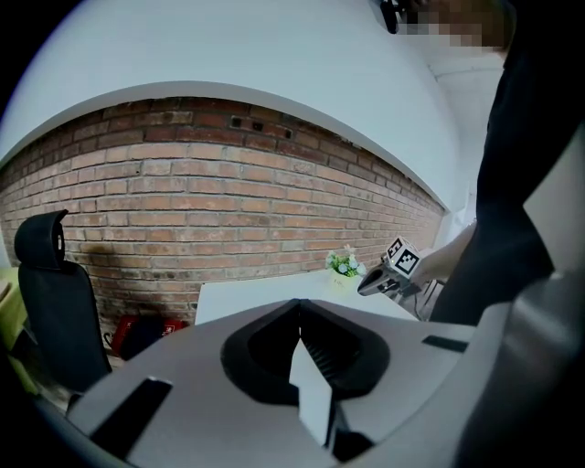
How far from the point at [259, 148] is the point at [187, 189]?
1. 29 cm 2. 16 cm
1. 29 cm
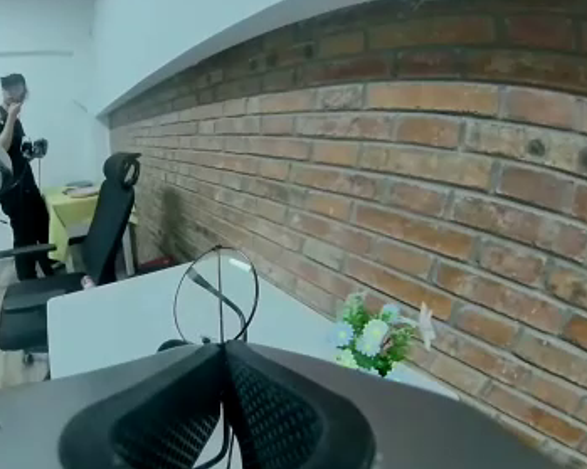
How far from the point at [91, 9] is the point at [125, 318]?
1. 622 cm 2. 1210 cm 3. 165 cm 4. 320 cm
4. 320 cm
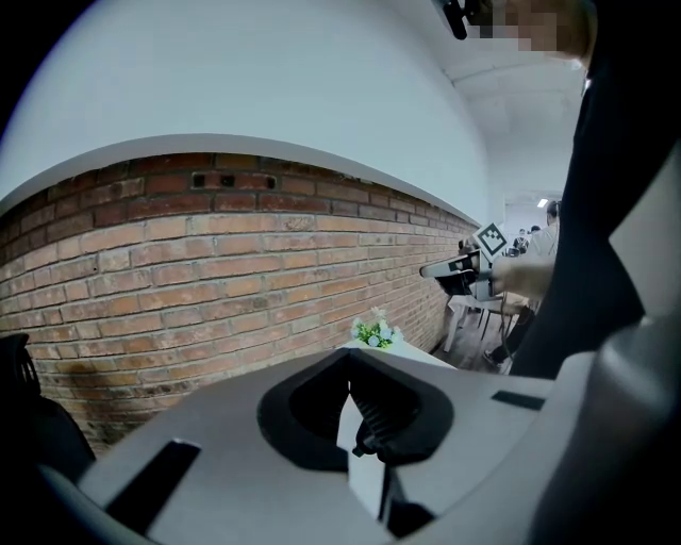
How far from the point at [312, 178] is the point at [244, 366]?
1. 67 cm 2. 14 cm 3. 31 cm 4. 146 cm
1. 67 cm
